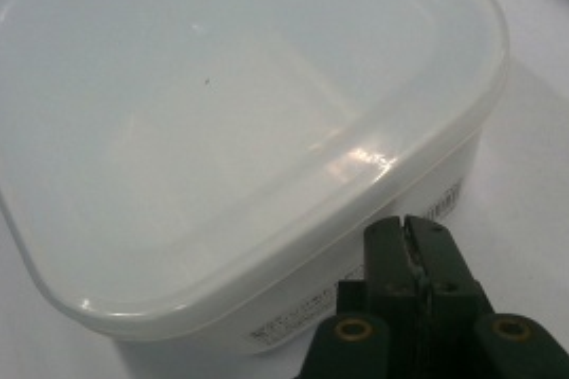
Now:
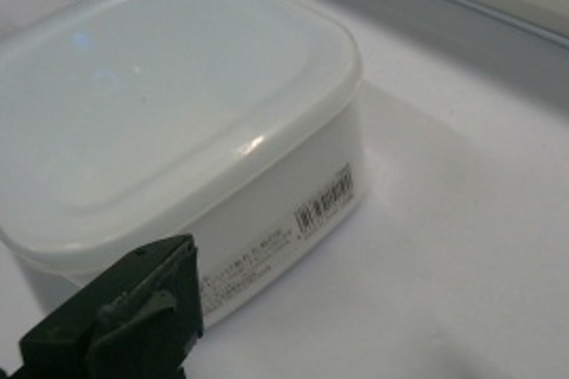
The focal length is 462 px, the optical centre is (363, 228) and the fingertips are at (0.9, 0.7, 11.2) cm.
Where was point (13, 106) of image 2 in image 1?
[41, 72]
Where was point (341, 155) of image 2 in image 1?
[457, 173]
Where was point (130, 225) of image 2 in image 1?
[205, 287]
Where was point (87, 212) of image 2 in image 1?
[147, 262]
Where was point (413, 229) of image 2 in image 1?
[518, 248]
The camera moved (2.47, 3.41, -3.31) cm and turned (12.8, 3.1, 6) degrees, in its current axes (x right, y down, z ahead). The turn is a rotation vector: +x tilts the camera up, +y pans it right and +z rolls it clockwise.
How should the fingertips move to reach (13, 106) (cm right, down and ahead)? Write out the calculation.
Same point in image 1: (41, 72)
Lens distortion: small
Corrected for the turn = (41, 72) rotated by (-12.8, -3.1, -6) degrees = (7, 212)
Disparity in y = 212 - 106 = 106 px
Pixels from centre = 212 - 228 = -16 px
Depth = (focal length * move down - pixels from centre * move ahead) / disparity = (462 * 3.41 - (-16) * (-3.31)) / 106 = (1575.42 - 52.96) / 106 = 1522.46 / 106 = 14.4 cm
Right of the camera = (x - centre x) * depth / focal length = (13 - 363) * 14.4 / 462 = -10.9 cm
Down from the camera = (y - centre y) * depth / focal length = (106 - 228) * 14.4 / 462 = -3.8 cm
From the fingertips = (right, down, depth) - fingertips = (-10.9, -3.8, 14.4) - (0.9, 0.7, 11.2) = (-11.8, -4.5, 3.2) cm
Is that point where the fingertips would close? no
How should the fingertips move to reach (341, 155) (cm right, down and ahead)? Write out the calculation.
Same point in image 1: (457, 173)
Lens distortion: small
Corrected for the turn = (457, 173) rotated by (-12.8, -3.1, -6) degrees = (430, 268)
Disparity in y = 268 - 155 = 113 px
Pixels from centre = 268 - 228 = 40 px
Depth = (focal length * move down - pixels from centre * move ahead) / disparity = (462 * 3.41 - 40 * (-3.31)) / 113 = (1575.42 - (-132.4)) / 113 = 1707.82 / 113 = 15.1 cm
Right of the camera = (x - centre x) * depth / focal length = (341 - 363) * 15.1 / 462 = -0.7 cm
Down from the camera = (y - centre y) * depth / focal length = (155 - 228) * 15.1 / 462 = -2.4 cm
From the fingertips = (right, down, depth) - fingertips = (-0.7, -2.4, 15.1) - (0.9, 0.7, 11.2) = (-1.6, -3.1, 3.9) cm
Is that point where the fingertips would close? no
